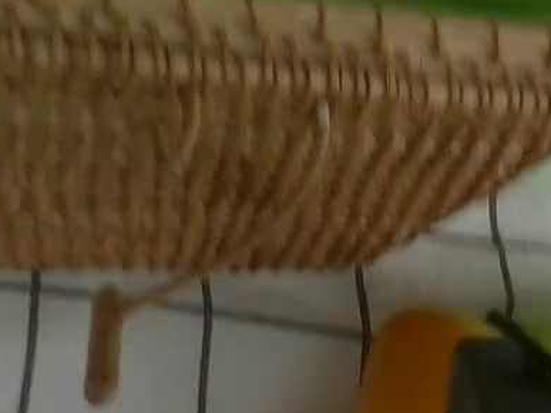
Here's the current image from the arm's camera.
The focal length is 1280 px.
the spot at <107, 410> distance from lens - 352 millimetres
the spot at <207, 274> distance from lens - 370 millimetres
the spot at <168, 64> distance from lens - 258 millimetres
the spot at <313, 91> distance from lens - 275 millimetres
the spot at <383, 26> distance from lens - 284 millimetres
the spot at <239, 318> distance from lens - 383 millimetres
